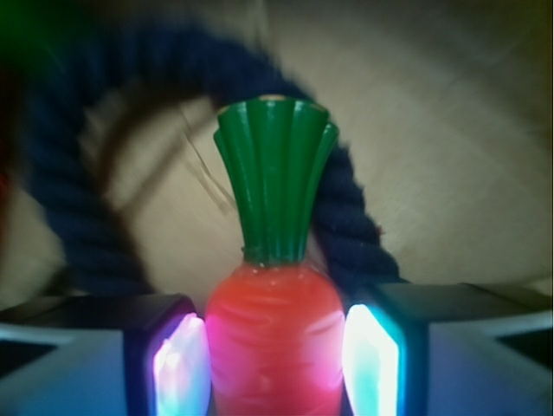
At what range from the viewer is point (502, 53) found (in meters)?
0.081

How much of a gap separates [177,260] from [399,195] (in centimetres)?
7.6

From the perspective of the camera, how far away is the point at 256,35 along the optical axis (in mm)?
95

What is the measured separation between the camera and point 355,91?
91mm

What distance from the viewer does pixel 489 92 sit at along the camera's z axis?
3.36 inches

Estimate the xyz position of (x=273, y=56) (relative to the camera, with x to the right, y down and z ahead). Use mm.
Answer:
(3, -52, 94)

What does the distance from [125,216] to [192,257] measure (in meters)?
0.028

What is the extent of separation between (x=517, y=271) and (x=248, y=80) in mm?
107

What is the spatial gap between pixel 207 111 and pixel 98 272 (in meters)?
0.066

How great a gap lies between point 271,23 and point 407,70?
0.048 m

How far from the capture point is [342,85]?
0.301 feet

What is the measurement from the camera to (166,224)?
0.097 metres

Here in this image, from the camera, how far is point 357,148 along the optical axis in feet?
0.299

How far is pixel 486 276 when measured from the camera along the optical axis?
8.5 centimetres

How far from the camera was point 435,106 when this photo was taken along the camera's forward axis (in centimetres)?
8.8

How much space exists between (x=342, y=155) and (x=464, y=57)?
5.2 cm

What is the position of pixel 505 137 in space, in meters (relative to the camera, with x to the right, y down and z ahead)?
(0.078, -0.024, 0.085)

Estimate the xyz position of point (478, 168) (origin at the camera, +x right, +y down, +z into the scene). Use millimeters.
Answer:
(68, -14, 87)
